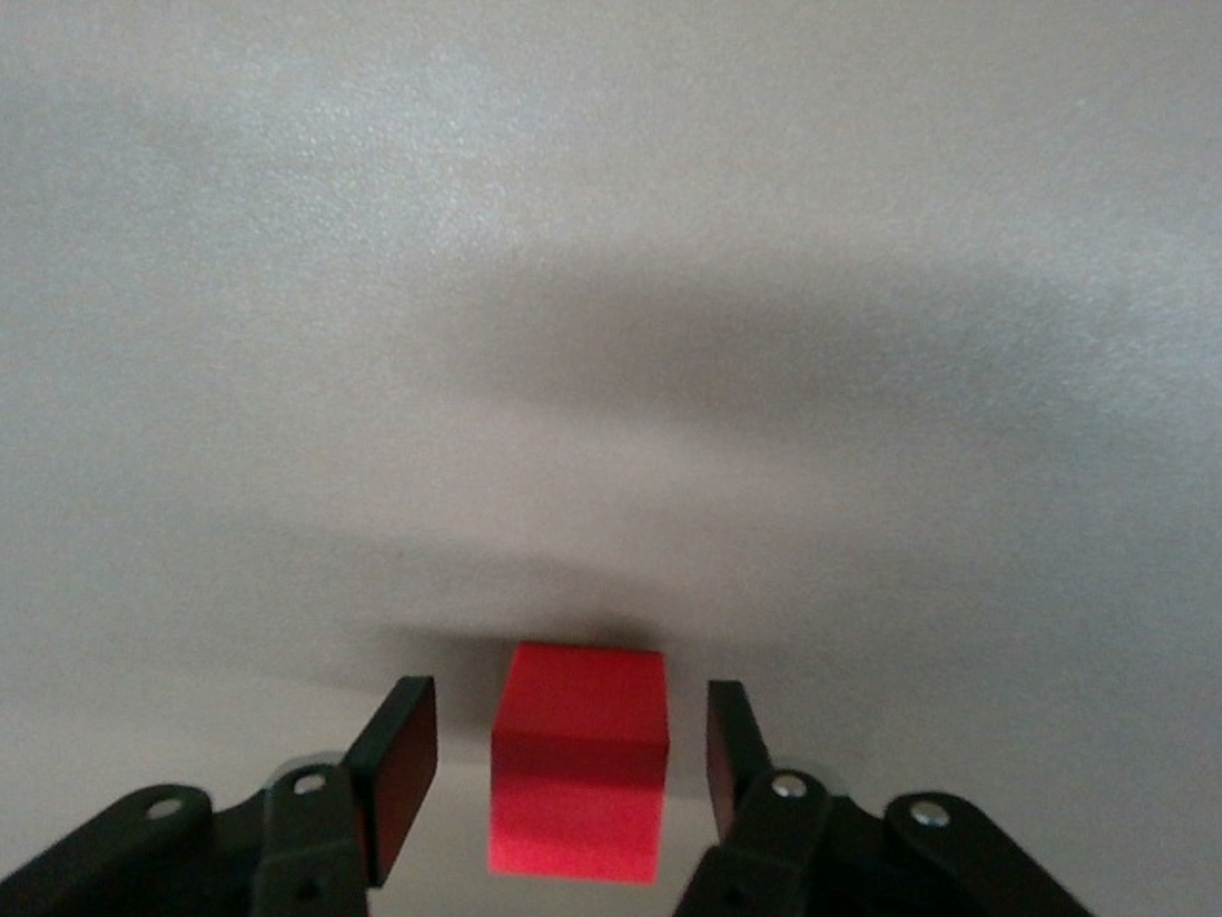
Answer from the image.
Looking at the red cube, how wide is it?
A) 1 centimeter B) 3 centimeters

B

